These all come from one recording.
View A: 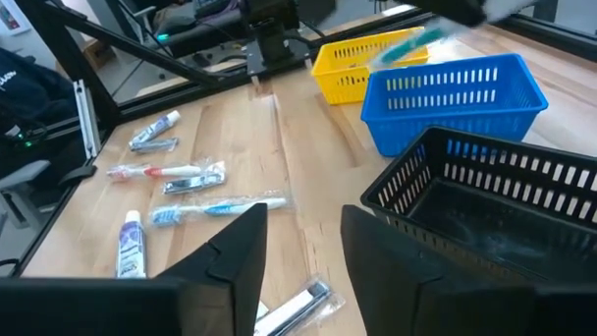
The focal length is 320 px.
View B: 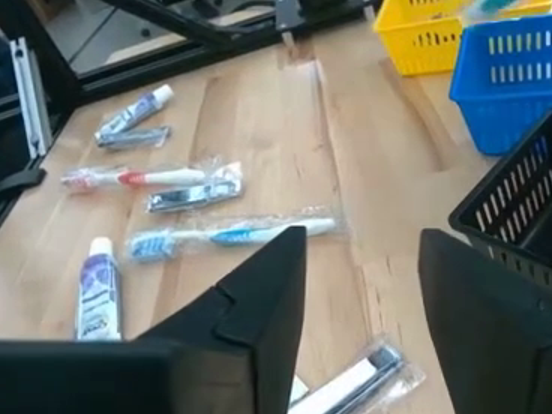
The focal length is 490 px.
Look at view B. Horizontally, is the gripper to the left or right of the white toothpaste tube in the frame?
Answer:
right
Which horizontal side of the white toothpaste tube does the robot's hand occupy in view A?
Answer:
right
